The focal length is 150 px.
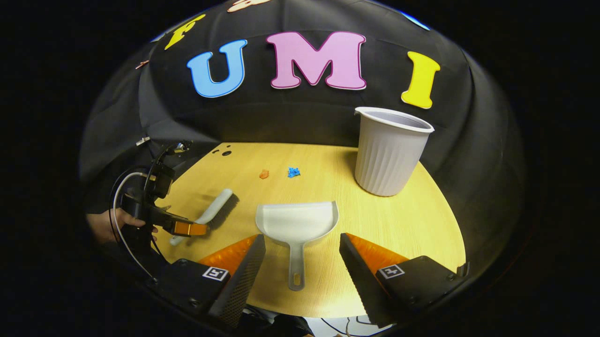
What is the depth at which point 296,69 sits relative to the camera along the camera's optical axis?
1.445 ft

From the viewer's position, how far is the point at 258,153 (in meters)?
0.693

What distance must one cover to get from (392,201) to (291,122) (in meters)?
0.547

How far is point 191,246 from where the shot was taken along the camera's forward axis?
0.924ft

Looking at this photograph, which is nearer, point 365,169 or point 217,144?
point 365,169

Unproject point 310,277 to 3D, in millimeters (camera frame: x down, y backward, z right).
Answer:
(248, -237, 20)

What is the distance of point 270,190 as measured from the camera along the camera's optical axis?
0.476 m

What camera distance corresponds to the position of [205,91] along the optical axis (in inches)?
20.29

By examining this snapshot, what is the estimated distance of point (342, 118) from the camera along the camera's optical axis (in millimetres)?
584

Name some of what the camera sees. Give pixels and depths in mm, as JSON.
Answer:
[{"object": "ribbed white garbage bin", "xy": [389, 152], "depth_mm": 318}]

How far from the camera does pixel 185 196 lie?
1.476 feet

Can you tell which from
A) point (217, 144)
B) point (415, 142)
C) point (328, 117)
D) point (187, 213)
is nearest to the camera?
point (415, 142)

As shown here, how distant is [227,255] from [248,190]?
401 millimetres

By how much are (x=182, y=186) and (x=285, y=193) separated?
47.5cm

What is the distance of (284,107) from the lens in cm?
58.7

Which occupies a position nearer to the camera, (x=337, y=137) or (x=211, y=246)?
(x=211, y=246)

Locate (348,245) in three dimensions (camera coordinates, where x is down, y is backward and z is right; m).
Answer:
(0.076, -0.118, 0.043)

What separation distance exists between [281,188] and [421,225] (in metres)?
0.463
